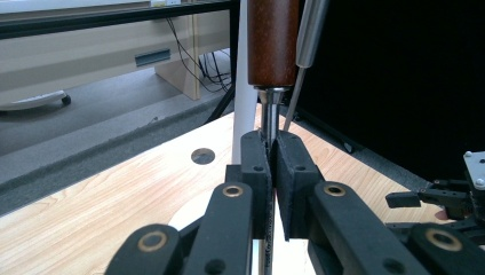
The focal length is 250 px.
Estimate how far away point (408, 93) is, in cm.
101.9
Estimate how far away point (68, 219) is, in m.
0.385
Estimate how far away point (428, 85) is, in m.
0.959
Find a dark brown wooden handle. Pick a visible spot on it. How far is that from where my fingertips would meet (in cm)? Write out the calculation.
Where the fingertips would meet: at (263, 154), depth ~ 11.4 cm
Dark brown wooden handle: at (271, 14), depth ~ 9.0 cm
Forward = object depth - fingertip depth = 9.0 - 11.4 = -2.4 cm
Right of the fingertips ~ 0.1 cm
Down from the fingertips ~ -5.2 cm
Total distance = sqrt(forward**2 + right**2 + down**2) = sqrt((-2.4)**2 + 0.1**2 + (-5.2)**2) = 5.7 cm
